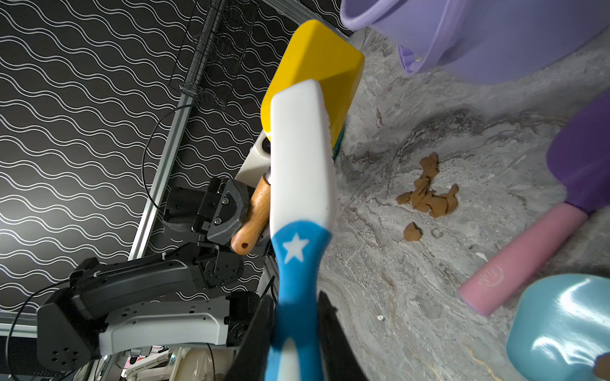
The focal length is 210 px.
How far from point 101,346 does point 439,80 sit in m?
0.64

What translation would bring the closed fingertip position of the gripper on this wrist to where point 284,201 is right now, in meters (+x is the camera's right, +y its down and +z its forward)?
(-0.006, -0.044, 0.011)

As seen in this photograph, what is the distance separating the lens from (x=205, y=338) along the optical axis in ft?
1.28

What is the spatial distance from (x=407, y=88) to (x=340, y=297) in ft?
1.17

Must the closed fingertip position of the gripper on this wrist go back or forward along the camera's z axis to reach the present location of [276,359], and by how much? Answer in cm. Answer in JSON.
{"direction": "back", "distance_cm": 2.1}

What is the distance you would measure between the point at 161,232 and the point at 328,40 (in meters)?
0.66

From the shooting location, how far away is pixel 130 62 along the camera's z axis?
550 millimetres

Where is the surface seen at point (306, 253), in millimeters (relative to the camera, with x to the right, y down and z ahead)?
(5, 26, 90)

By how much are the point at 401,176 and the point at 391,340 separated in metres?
0.21

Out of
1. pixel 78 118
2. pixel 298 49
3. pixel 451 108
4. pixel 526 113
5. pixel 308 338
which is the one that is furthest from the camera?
pixel 78 118

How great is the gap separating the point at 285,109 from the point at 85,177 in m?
0.68

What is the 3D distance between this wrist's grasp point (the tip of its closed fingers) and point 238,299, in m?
0.40

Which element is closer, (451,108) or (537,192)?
(537,192)

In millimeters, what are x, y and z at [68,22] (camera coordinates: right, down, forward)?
(-536, -360, 502)

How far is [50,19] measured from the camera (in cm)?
49.1

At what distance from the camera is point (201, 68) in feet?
1.93

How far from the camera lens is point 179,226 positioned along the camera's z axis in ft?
0.99

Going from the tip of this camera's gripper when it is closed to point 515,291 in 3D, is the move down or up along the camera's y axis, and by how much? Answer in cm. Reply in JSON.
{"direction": "down", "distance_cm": 2.7}

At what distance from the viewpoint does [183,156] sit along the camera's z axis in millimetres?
624

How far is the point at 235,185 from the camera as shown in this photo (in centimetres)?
22.6

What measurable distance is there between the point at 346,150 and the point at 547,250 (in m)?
0.36

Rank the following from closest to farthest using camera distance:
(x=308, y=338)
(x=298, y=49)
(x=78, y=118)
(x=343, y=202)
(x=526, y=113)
(x=308, y=338) < (x=298, y=49) < (x=526, y=113) < (x=343, y=202) < (x=78, y=118)

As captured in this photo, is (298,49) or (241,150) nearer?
(298,49)

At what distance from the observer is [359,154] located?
44.3cm

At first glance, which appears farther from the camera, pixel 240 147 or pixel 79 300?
pixel 240 147

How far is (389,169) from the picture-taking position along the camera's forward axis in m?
0.35

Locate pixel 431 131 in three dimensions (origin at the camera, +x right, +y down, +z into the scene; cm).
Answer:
(19.4, -7.2, 30.2)
